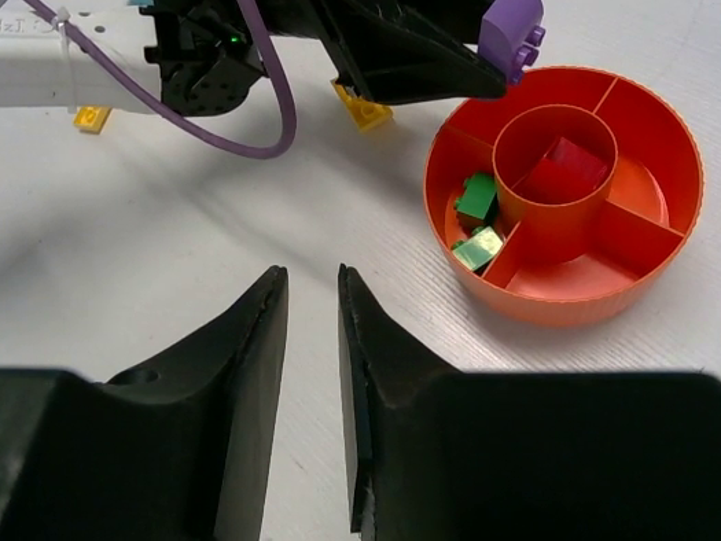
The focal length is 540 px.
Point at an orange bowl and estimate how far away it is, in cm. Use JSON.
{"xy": [580, 258], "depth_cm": 35.1}
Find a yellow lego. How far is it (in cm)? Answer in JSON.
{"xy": [367, 114], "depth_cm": 45.7}
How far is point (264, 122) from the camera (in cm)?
51.5
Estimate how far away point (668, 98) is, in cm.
39.8
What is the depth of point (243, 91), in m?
0.401
